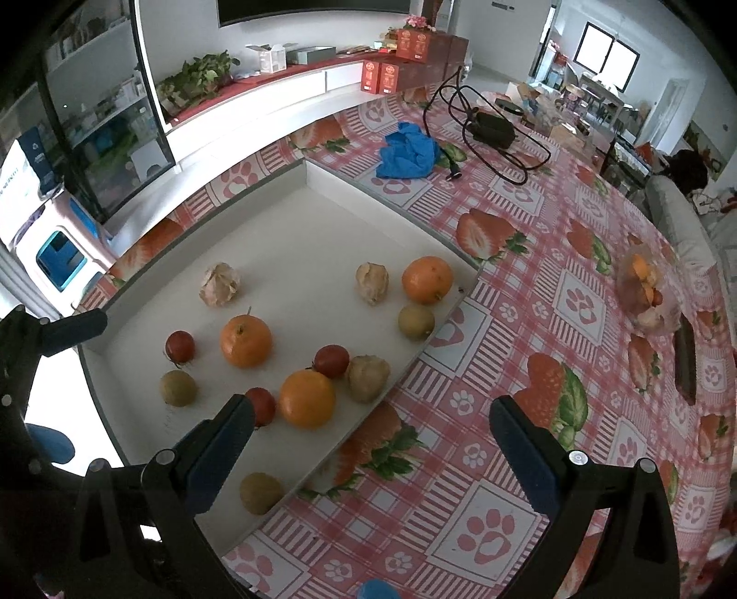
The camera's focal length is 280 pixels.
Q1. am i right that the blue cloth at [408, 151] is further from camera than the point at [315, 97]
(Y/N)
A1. N.

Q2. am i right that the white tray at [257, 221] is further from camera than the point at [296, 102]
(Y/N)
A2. N.

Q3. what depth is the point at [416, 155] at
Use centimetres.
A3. 31.6 centimetres, roughly.

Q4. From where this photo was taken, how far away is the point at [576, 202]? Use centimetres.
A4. Roughly 34.1 centimetres from the viewpoint.

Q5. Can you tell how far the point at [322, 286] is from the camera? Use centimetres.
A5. Around 22.4 centimetres.

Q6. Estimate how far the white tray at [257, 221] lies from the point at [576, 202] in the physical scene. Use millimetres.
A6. Just about 456 millimetres.

